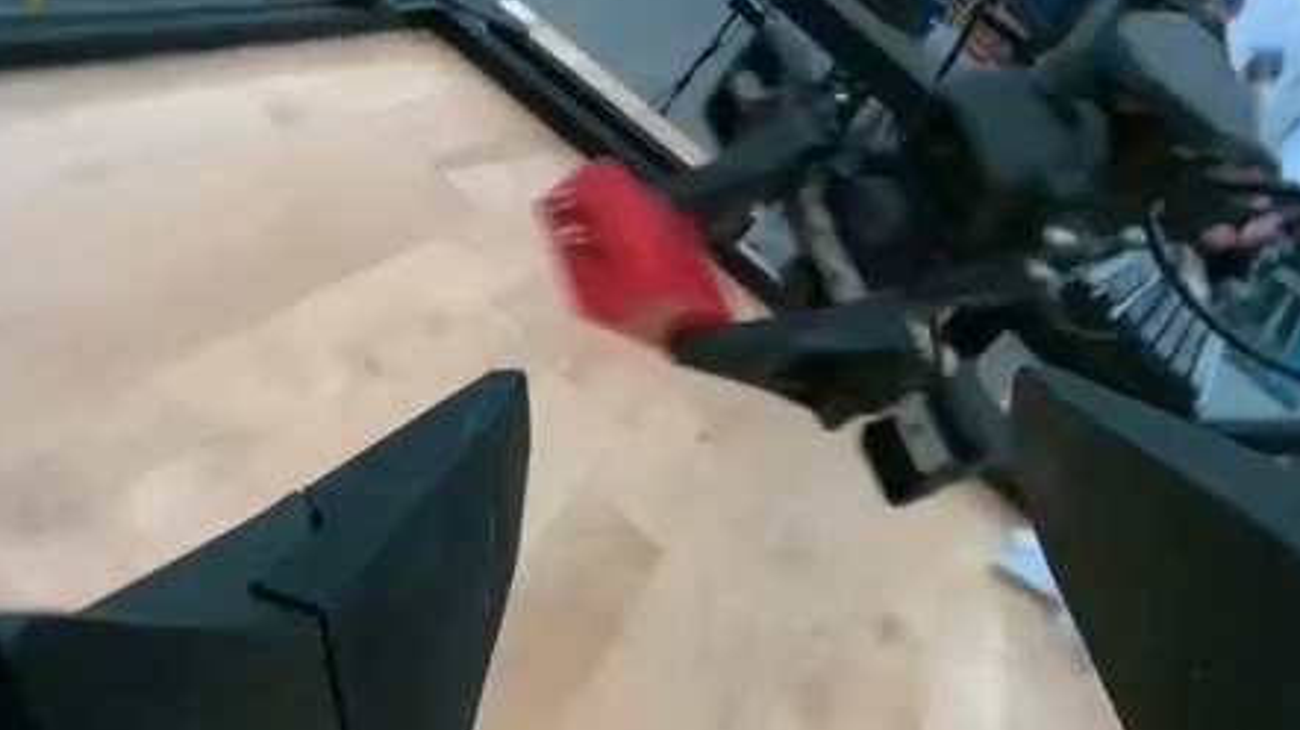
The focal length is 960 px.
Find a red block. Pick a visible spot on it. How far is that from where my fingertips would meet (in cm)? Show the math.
Where the fingertips would meet: pixel (766, 400), depth ≈ 11.0 cm
Red block: pixel (642, 281), depth ≈ 27.5 cm
Ahead = object depth − fingertip depth = 27.5 − 11.0 = 16.5 cm
Right of the fingertips ≈ -2.0 cm
Down from the fingertips ≈ -0.5 cm
Distance = √(ahead² + right² + down²) = √(16.5² + (-2.0)² + (-0.5)²) = 16.6 cm
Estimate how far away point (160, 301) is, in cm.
35.8
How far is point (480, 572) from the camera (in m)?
0.089
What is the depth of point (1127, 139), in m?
0.343
